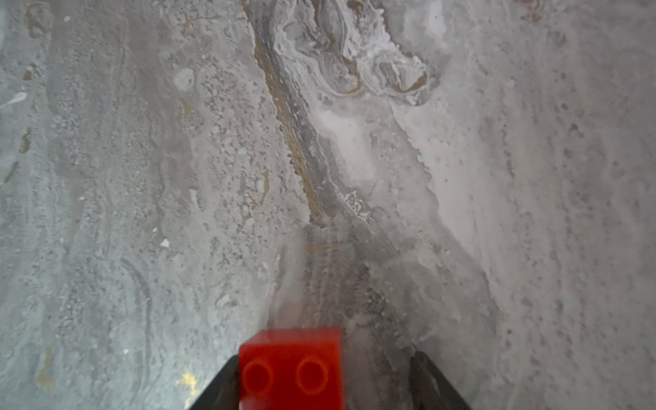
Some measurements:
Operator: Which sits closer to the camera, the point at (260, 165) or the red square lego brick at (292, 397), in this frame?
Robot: The red square lego brick at (292, 397)
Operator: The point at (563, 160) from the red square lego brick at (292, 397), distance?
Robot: 12.2cm
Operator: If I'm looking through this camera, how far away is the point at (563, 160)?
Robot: 10.4cm
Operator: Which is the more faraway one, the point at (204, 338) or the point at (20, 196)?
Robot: The point at (20, 196)
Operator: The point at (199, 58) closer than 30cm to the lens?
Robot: Yes
